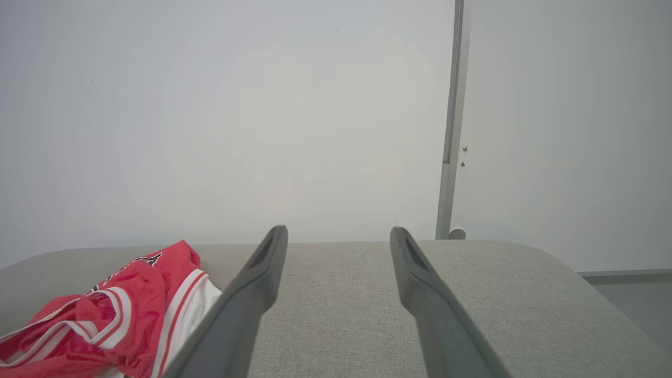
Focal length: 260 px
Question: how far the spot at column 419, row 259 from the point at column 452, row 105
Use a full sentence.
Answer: The Euclidean distance from the spot at column 419, row 259 to the point at column 452, row 105 measures 23.2 inches.

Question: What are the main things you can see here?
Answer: A crumpled red and white garment, a grey surface, two dark gripper fingers and a pale wall with a vertical strip.

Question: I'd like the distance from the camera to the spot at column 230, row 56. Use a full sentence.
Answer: The estimated depth of the spot at column 230, row 56 from the camera is 20.8 inches.

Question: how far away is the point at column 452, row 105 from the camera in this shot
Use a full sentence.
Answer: The depth at the point at column 452, row 105 is 23.0 inches.

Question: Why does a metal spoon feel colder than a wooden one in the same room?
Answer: Metal conducts heat away from your hand faster than wood does.

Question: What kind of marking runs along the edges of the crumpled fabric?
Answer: White stripes

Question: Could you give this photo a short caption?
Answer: Gripper above a grey surface

